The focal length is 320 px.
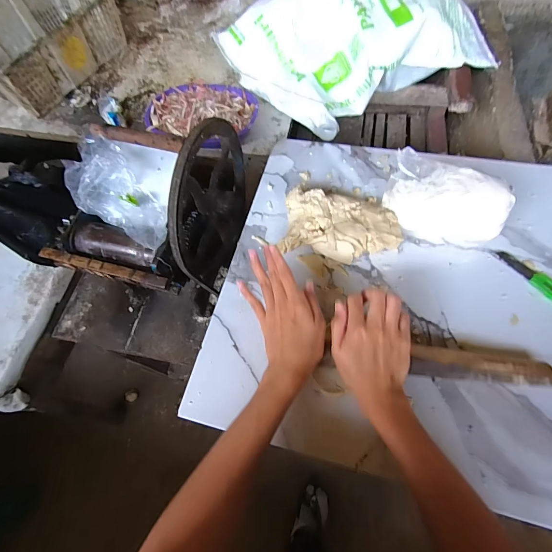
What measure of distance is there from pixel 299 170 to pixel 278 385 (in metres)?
0.378

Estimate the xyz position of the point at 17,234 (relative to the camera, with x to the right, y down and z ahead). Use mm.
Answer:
(-581, -92, 722)

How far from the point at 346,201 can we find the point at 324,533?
3.235 feet

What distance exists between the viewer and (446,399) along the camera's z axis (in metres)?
0.387

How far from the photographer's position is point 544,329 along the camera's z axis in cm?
41.0

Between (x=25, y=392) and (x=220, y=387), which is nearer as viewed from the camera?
(x=220, y=387)

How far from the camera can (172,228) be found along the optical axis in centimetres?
43.9

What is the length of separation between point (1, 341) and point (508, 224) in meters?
1.010

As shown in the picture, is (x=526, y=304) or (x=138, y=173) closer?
(x=526, y=304)

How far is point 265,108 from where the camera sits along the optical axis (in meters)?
0.944

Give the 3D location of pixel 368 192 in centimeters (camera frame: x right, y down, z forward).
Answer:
(15.1, -13.5, 52.9)

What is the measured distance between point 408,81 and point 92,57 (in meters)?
1.005

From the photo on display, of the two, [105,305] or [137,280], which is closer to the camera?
[137,280]

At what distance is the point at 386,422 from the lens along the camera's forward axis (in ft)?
1.106

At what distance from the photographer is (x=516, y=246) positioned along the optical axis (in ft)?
1.520

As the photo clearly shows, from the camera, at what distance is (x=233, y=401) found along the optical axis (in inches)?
16.11

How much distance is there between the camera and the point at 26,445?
3.510ft

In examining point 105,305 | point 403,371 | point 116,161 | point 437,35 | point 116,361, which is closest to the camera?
point 403,371

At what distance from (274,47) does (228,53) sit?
131 mm

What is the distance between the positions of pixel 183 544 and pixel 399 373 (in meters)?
0.253

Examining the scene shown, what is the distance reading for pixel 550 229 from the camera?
468mm

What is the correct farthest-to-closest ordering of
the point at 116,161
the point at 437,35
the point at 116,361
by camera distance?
1. the point at 116,361
2. the point at 437,35
3. the point at 116,161

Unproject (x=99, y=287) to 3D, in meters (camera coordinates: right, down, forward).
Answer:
(-0.406, 0.026, 0.744)
